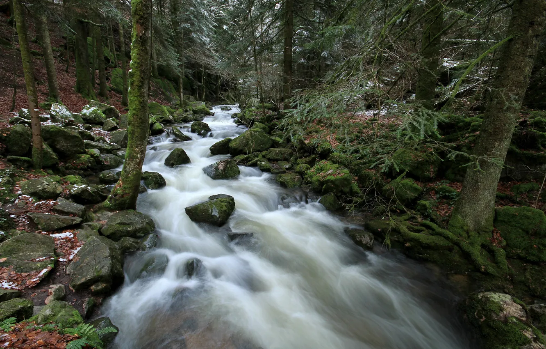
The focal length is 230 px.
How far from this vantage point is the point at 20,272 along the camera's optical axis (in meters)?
3.52

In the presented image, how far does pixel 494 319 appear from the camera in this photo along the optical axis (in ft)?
12.2

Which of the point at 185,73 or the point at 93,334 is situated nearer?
the point at 93,334

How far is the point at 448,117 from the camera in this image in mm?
7270

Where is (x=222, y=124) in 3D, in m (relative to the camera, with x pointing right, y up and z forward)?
(-3.84, 3.84, 17.84)

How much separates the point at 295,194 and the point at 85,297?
628 centimetres

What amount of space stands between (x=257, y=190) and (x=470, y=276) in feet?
20.8

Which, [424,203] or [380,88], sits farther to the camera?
[424,203]

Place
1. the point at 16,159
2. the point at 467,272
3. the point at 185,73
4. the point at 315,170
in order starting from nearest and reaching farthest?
the point at 467,272 < the point at 16,159 < the point at 315,170 < the point at 185,73

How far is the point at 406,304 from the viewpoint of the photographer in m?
4.89

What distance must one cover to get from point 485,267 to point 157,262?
6.76m

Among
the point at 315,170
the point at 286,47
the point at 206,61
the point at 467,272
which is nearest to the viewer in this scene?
the point at 467,272

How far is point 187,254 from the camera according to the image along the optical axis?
5676 mm

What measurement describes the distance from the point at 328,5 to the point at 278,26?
2.59m

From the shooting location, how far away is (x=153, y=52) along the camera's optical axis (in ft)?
57.0

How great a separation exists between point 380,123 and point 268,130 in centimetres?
698

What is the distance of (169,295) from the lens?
4512 millimetres

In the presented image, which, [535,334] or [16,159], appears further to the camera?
[16,159]

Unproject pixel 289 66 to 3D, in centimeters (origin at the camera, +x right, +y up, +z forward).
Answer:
(89, 577, 1246)

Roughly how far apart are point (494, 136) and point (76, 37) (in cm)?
1863

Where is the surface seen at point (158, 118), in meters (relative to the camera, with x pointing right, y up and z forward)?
(-7.32, 3.55, 14.90)

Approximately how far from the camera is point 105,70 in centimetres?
1800

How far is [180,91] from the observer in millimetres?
20234
